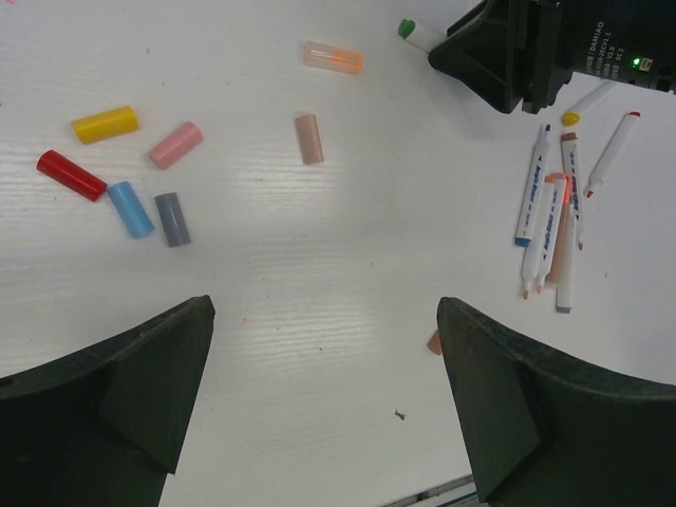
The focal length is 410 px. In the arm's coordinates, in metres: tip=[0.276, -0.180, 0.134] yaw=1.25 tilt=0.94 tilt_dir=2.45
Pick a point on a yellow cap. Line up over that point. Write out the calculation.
Yellow cap: pixel (116, 121)
Where the gripper would land: (244, 278)
Offset right in the image ≈ -0.069 m
Offset up in the image ≈ 0.088 m
Image right, in the arm's axes = (cos(yaw), sin(yaw)) = (cos(1.25), sin(1.25)) = (0.315, 0.949)
Image up, in the arm's axes = (-sin(yaw), cos(yaw)) = (-0.949, 0.315)
Move = offset right × image right + offset up × image up = -0.069 × (0.315, 0.949) + 0.088 × (-0.949, 0.315) = (-0.105, -0.038) m
New position = tip + move = (0.276, -0.180) + (-0.105, -0.038) = (0.171, -0.218) m
Length of the move = √((-0.105)² + (-0.038)²) = 0.112 m
Lined up to begin with (within 0.02 m)? 0.112 ≥ 0.02, so no
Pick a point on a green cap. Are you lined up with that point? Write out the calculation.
Green cap: pixel (407, 26)
Where the gripper would land: (244, 278)
Offset right in the image ≈ 0.116 m
Offset up in the image ≈ 0.175 m
Image right, in the arm's axes = (cos(yaw), sin(yaw)) = (cos(1.25), sin(1.25)) = (0.315, 0.949)
Image up, in the arm's axes = (-sin(yaw), cos(yaw)) = (-0.949, 0.315)
Move = offset right × image right + offset up × image up = 0.116 × (0.315, 0.949) + 0.175 × (-0.949, 0.315) = (-0.130, 0.165) m
New position = tip + move = (0.276, -0.180) + (-0.130, 0.165) = (0.146, -0.015) m
Length of the move = √((-0.130)² + 0.165²) = 0.210 m
Lined up (within 0.02 m)? 0.210 ≥ 0.02, so no
